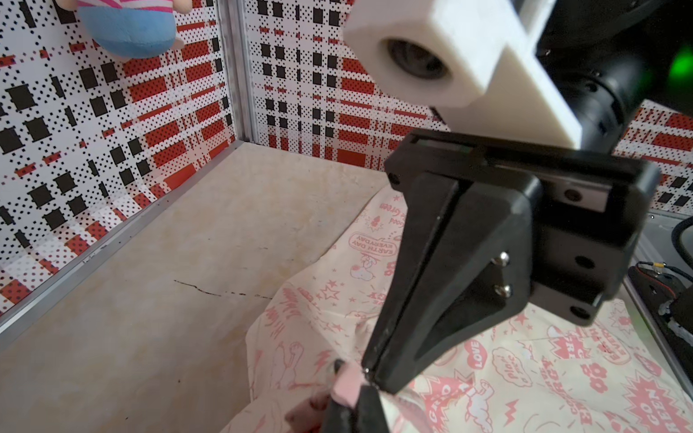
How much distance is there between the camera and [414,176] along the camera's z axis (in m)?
0.146

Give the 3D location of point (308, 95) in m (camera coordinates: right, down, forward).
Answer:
(-0.081, -0.241, 0.667)

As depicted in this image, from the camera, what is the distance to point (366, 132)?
67.8 cm

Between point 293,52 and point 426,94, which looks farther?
point 293,52

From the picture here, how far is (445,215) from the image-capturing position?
12.4 cm

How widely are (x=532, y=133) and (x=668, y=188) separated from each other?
28.39 inches

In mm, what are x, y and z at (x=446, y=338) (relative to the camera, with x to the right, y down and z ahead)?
(42, 48, 124)

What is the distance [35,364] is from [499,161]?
1.398 ft

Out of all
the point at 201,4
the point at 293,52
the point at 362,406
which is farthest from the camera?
the point at 293,52

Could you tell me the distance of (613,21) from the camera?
128 millimetres

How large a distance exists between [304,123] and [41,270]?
503 millimetres

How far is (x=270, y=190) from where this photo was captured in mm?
542

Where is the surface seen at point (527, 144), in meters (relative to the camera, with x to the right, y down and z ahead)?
(0.072, -0.027, 0.120)

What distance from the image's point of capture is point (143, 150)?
503mm

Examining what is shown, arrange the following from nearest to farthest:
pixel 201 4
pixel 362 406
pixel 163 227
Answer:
pixel 362 406 → pixel 163 227 → pixel 201 4

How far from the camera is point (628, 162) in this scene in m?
0.098

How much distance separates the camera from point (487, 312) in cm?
13.2

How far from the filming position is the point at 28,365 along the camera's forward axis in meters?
0.288

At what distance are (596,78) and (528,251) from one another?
8.7cm

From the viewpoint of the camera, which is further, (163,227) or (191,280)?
(163,227)

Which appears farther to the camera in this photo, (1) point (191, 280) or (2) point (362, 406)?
(1) point (191, 280)

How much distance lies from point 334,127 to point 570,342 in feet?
1.819
